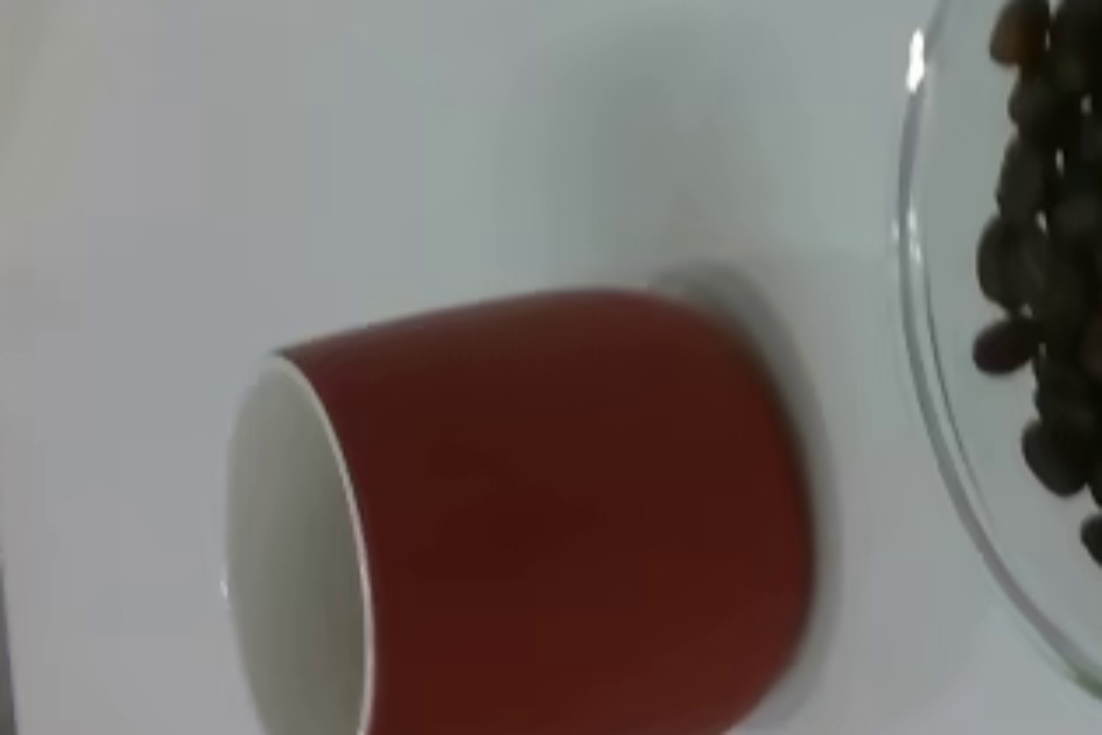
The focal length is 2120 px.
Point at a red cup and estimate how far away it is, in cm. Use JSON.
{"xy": [516, 519], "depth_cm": 36.5}
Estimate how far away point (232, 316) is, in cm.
69.7
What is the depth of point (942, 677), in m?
0.38
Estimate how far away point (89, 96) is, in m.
0.82
